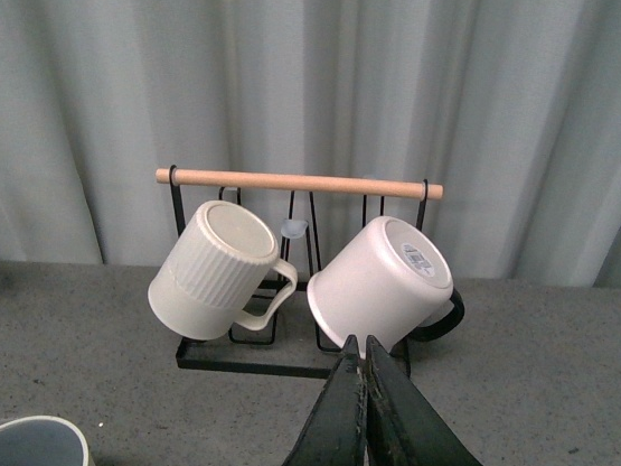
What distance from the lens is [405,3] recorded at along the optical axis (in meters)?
0.429

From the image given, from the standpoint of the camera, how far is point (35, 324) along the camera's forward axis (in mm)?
488

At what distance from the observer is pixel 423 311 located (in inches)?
13.41

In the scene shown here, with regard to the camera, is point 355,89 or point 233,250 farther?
point 355,89

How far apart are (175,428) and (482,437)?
0.871ft

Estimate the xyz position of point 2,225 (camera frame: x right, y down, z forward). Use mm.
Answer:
(-384, -9, 554)

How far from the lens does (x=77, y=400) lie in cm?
40.0

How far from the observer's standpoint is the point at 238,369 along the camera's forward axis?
1.417 feet

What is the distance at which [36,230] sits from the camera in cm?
55.5

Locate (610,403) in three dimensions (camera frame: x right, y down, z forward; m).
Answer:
(0.282, 0.160, 0.408)

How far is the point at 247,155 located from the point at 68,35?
21.5cm

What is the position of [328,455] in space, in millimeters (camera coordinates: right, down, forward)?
(3, 32, 64)

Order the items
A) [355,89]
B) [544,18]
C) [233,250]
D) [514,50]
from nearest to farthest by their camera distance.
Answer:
[233,250], [544,18], [514,50], [355,89]

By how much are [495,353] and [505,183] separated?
19.6 centimetres

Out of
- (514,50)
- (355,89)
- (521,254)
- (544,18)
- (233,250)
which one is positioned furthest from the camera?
(521,254)

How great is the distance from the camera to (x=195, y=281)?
354 mm

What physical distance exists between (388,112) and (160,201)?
28.5 cm

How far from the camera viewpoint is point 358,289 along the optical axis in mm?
343

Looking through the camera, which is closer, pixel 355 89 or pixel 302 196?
pixel 302 196

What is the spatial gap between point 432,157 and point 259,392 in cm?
32.7

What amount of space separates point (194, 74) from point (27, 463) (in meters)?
0.362

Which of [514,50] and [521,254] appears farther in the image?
[521,254]

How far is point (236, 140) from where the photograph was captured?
52.3 cm
